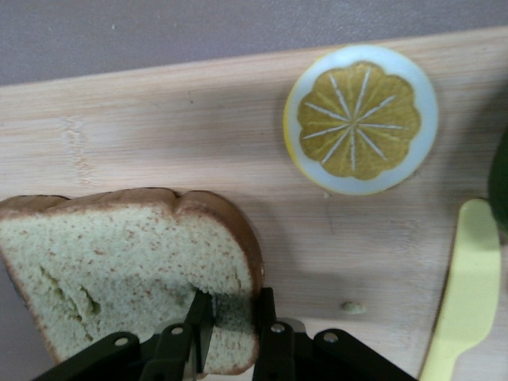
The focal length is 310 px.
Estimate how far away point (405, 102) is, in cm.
11.5
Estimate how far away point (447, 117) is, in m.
0.116
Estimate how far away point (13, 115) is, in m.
0.155
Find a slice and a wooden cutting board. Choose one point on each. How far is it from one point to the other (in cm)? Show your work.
Slice: at (360, 113), depth ~ 11.9 cm
Wooden cutting board: at (189, 126), depth ~ 13.8 cm
Gap in the image plane ~ 7.1 cm
Depth gap = 13.8 - 11.9 = 1.9 cm
Total distance = sqrt(gap in the image plane**2 + depth gap**2) = sqrt(7.1**2 + 1.9**2) = 7.3 cm
